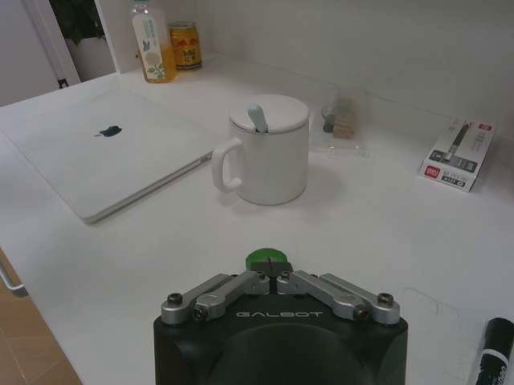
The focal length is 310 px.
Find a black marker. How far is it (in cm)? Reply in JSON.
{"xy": [499, 338], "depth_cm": 22.6}
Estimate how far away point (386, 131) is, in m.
0.480
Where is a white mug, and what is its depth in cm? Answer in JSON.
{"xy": [268, 144], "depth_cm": 31.1}
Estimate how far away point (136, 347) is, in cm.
24.1
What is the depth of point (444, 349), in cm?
23.5
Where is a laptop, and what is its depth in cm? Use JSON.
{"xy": [104, 151], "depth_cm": 43.9}
